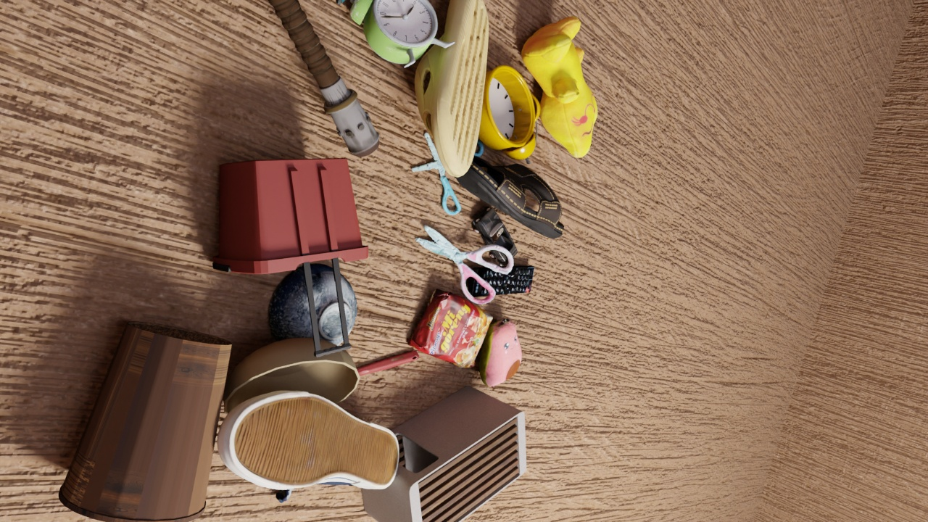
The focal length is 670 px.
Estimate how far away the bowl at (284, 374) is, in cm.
76.6
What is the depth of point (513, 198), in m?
0.93
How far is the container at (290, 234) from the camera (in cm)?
71.8
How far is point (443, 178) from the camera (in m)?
0.93
